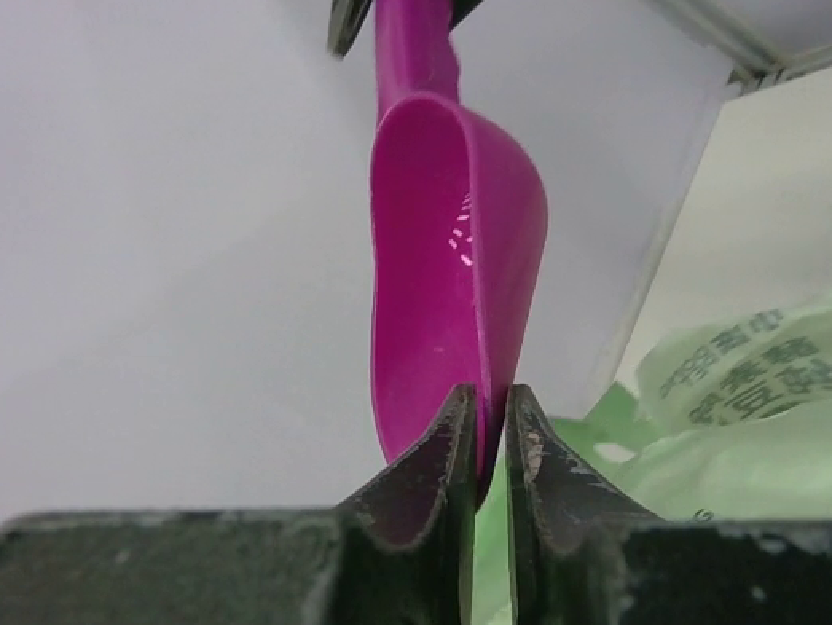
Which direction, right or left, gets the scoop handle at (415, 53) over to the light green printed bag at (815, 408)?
Right
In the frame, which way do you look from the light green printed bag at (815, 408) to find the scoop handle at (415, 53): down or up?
Up
